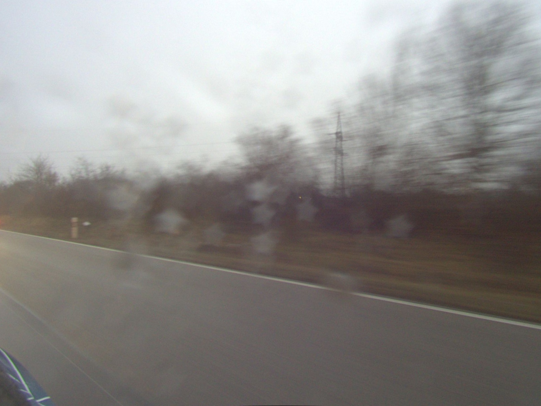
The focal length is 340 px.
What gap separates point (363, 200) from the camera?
10.8 metres

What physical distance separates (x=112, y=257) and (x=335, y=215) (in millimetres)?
7193

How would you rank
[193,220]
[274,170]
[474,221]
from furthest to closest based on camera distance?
[193,220] > [274,170] > [474,221]

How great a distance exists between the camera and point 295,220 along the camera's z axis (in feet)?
40.5

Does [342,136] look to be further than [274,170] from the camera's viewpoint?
No

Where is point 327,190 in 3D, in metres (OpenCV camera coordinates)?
(1.89, -0.39, 11.19)

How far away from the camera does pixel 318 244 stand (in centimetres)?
1038

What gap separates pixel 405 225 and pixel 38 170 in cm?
4146

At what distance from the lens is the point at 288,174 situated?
12600 millimetres

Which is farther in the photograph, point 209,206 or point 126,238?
point 126,238

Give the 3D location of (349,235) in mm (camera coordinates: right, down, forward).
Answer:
(2415, 964, 10273)

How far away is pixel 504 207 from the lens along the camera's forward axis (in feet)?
27.6

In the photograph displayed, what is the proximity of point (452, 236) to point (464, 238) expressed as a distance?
32 centimetres

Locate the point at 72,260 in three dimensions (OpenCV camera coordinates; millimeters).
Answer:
(-5761, 1632, 10063)

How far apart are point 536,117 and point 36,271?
45.4 ft

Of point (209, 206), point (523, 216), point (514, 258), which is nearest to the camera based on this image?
point (514, 258)

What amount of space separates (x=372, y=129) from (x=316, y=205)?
10.1 feet

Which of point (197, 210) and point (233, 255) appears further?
point (197, 210)

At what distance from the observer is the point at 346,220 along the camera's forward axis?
10859 mm

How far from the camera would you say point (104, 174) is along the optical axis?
2909cm

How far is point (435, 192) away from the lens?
904 centimetres

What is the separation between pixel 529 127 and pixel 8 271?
539 inches

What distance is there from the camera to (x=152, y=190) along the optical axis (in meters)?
20.9
